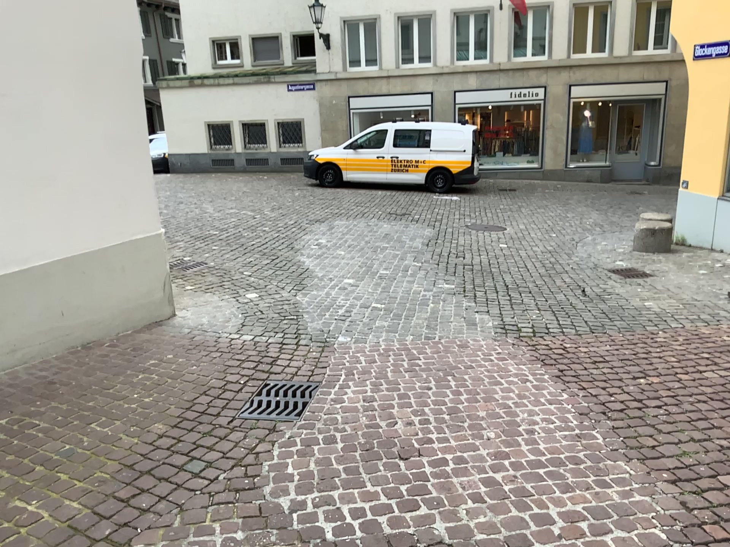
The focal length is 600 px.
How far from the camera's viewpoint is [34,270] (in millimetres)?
4117

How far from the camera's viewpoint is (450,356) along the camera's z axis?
4.55 m

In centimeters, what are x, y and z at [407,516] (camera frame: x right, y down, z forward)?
(21, 102, 255)

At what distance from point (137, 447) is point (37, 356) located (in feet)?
5.09

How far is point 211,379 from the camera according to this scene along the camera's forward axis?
411 cm

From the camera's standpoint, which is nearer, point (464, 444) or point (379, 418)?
point (464, 444)

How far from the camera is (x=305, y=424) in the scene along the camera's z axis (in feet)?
11.3

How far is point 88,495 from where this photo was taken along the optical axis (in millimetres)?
2713

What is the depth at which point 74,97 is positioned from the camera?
4.33 metres

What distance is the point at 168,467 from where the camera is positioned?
298cm

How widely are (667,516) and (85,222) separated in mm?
4067

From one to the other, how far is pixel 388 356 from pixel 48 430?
2293mm

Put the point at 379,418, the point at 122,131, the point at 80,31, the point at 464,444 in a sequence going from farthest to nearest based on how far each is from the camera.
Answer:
1. the point at 122,131
2. the point at 80,31
3. the point at 379,418
4. the point at 464,444

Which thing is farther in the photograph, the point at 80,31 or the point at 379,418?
the point at 80,31

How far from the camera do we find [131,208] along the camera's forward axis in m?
4.82

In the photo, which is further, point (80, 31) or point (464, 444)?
point (80, 31)

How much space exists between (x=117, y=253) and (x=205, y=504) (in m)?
2.64

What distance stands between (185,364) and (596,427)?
108 inches

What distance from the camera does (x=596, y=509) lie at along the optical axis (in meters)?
2.58

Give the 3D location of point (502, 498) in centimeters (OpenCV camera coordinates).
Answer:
(63, 99, 267)

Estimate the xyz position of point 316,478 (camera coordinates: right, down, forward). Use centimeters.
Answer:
(-20, 97, 287)

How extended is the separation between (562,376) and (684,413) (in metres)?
0.81

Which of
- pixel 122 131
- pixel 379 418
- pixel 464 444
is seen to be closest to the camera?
pixel 464 444
